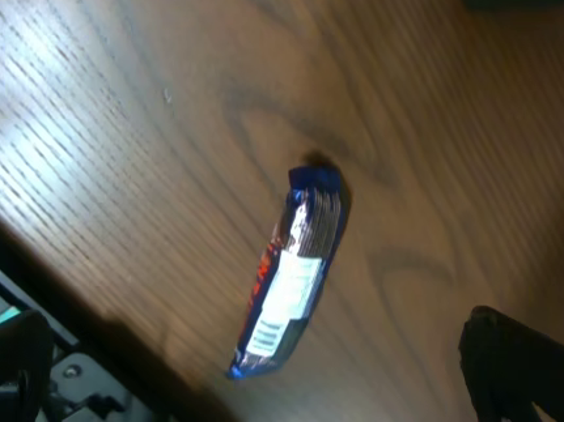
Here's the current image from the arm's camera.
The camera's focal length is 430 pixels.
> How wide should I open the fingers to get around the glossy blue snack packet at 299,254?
4 centimeters
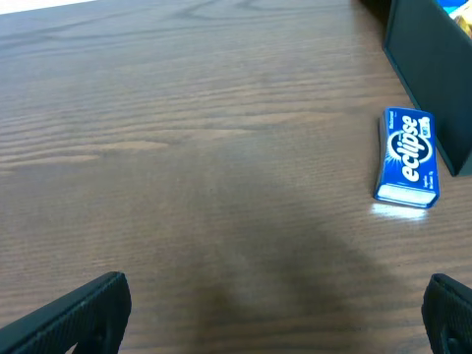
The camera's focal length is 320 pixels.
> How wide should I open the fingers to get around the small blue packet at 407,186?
4 centimeters
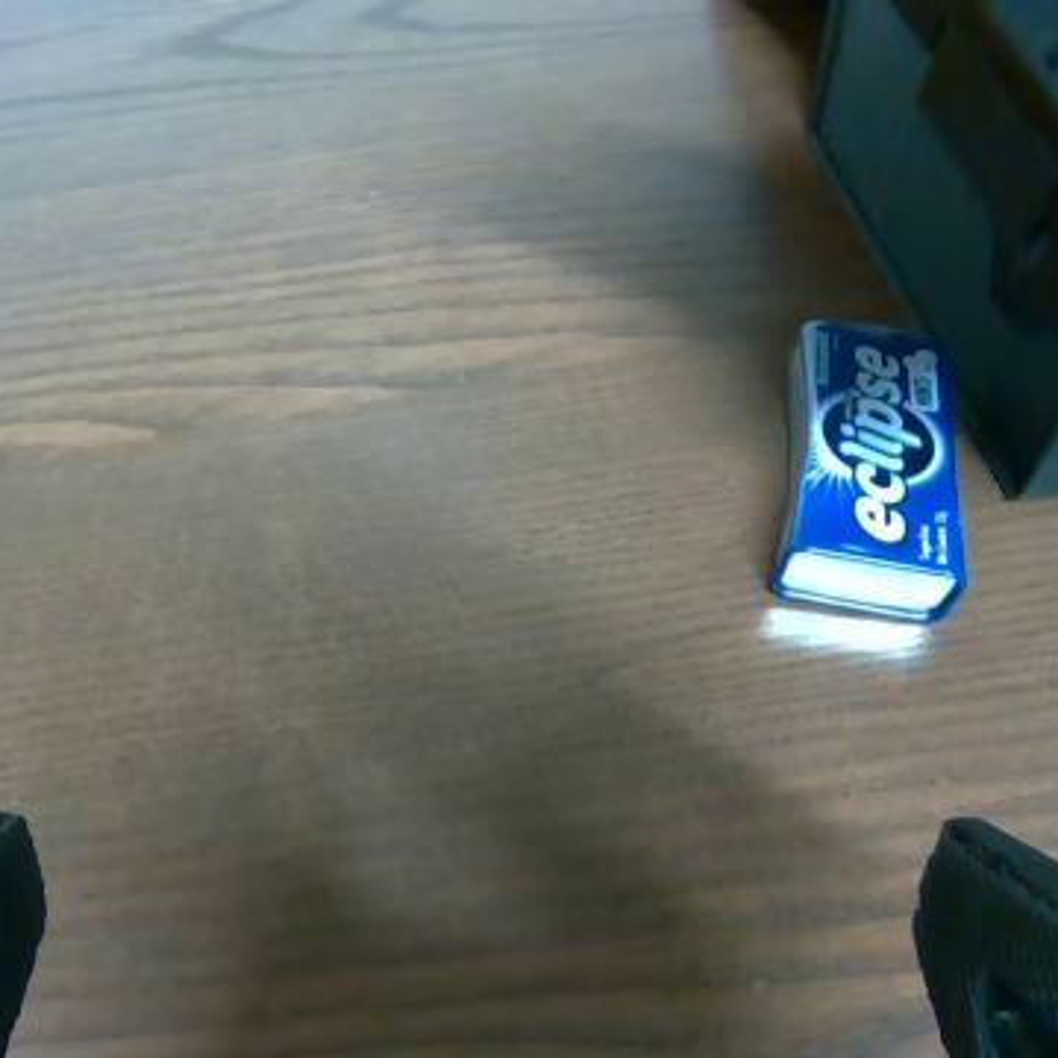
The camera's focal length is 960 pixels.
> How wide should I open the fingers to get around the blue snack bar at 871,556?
4 centimeters
